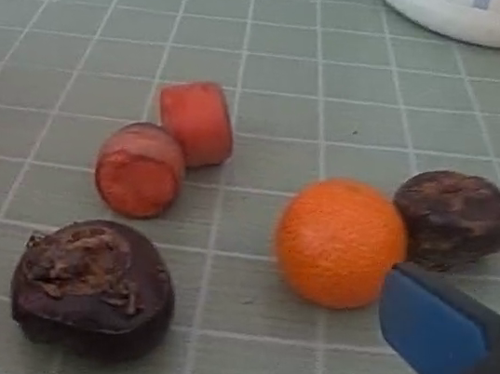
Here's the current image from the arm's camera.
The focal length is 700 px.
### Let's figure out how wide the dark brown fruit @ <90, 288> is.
around 44 mm

